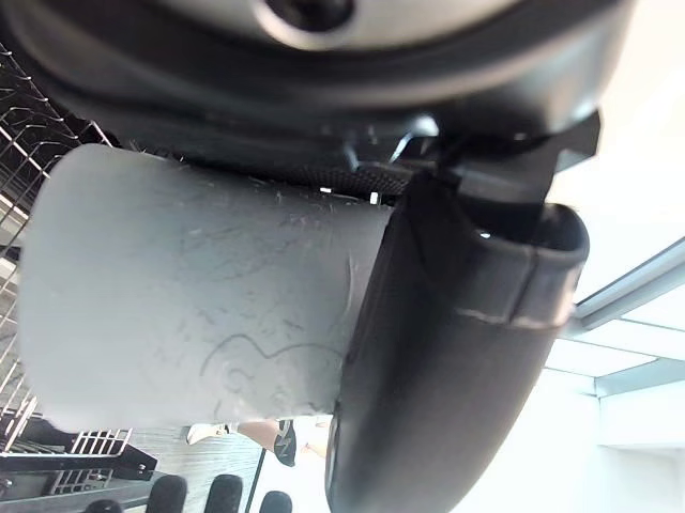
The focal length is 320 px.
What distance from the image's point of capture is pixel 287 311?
0.08 metres

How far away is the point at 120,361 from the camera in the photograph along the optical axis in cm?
7.4

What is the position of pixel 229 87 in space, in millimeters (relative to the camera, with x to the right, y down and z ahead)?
(-19, -27, 48)

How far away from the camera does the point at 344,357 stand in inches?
3.29

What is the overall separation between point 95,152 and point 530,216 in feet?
0.32

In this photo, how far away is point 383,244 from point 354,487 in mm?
56

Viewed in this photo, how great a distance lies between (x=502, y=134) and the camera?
59mm

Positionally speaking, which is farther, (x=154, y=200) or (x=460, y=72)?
(x=154, y=200)

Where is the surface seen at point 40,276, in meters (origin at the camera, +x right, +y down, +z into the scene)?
(-0.069, 0.002, 0.070)

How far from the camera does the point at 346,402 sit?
7.7cm

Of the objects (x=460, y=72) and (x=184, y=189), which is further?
(x=184, y=189)

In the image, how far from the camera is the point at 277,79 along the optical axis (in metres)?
0.05

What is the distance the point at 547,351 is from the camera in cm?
6.3

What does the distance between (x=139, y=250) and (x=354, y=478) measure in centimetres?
7.1

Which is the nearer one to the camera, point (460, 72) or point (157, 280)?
point (460, 72)

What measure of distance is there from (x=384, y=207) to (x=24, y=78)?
1.237 ft

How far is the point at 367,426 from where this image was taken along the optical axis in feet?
0.23

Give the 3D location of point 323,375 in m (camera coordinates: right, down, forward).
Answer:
(-0.009, 0.028, 0.085)

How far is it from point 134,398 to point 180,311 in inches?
0.91

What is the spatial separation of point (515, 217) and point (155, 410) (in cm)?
9.1

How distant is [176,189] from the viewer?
78mm
